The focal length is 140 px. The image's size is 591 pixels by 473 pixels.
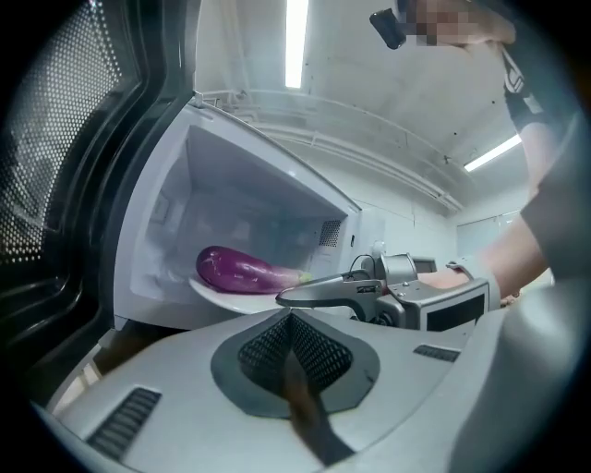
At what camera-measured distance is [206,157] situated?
15.9 centimetres

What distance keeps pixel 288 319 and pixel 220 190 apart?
1.072ft

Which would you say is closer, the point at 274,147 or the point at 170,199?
the point at 274,147

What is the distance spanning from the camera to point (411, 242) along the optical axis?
90.00 inches

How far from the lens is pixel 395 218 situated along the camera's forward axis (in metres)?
2.337

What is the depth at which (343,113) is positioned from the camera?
73.99 inches

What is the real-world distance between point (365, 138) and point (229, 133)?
297.8 cm

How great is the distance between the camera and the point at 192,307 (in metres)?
0.112

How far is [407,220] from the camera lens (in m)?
2.356

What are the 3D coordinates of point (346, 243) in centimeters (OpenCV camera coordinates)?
(9.8, 1.3, 25.8)

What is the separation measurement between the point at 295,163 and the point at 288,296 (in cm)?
17.0

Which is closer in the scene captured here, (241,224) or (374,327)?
(374,327)

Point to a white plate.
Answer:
[232, 298]

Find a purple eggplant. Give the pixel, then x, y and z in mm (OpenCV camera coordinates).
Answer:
(243, 271), at (-59, 39, 149)

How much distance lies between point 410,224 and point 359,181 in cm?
136.5

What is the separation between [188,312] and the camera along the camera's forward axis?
4.31 inches

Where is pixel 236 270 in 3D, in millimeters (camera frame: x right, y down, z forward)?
(-66, 38, 147)

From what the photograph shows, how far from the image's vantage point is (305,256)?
319mm
